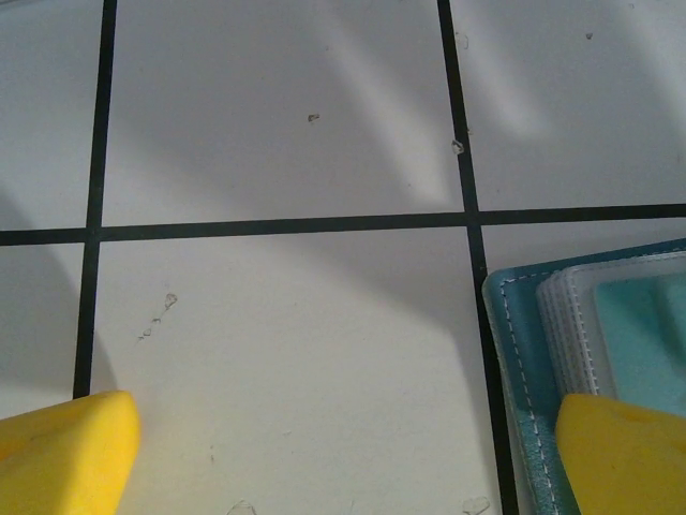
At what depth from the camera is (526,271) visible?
108 mm

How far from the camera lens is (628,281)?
0.10m

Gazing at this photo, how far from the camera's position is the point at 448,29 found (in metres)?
0.13

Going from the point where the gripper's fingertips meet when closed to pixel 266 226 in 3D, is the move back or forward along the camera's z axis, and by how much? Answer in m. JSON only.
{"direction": "forward", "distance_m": 0.017}

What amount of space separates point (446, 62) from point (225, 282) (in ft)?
0.29

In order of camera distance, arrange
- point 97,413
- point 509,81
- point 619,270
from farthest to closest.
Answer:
point 509,81, point 619,270, point 97,413

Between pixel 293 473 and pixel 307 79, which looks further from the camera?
pixel 307 79

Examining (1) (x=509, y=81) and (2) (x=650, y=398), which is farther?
(1) (x=509, y=81)

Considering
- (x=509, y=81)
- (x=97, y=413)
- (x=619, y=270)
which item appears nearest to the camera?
(x=97, y=413)

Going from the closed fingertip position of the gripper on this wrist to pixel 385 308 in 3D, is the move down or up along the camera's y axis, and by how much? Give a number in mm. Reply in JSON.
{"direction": "up", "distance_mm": 22}

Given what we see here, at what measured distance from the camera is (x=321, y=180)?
114 millimetres

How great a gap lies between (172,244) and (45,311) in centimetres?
3.4

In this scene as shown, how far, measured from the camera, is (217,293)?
0.11 m

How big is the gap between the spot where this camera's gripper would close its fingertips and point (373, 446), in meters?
0.01

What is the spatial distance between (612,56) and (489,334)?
0.310ft

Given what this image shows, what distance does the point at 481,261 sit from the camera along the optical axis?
0.11 meters

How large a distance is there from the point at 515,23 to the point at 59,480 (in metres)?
0.16

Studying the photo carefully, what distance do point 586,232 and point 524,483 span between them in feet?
0.22

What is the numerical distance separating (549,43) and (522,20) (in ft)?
0.04

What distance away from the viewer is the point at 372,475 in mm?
99

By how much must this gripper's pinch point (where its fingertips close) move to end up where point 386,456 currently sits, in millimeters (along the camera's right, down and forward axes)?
(9, 12, 6)

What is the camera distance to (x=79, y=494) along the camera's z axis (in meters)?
0.07

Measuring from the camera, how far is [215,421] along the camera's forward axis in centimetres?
10.0

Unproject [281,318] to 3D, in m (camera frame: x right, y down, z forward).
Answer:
(-0.015, 0.015, 0.106)

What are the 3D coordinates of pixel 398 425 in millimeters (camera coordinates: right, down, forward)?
(14, 40, 101)

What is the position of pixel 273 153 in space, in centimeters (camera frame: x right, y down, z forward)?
(-1.8, -2.9, 11.6)

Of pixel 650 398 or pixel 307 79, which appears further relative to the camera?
pixel 307 79
